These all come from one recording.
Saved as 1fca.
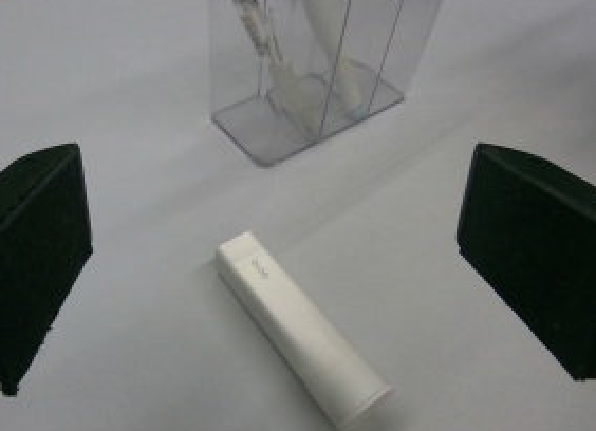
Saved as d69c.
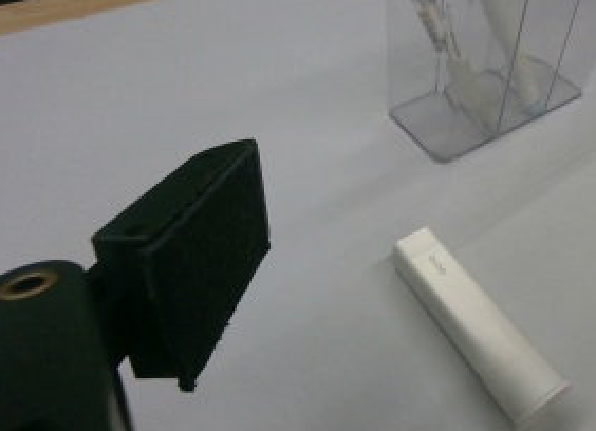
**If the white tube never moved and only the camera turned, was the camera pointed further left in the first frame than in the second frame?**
no

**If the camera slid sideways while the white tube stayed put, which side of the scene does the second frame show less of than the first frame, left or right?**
right

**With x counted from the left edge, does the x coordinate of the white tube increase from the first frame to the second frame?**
yes

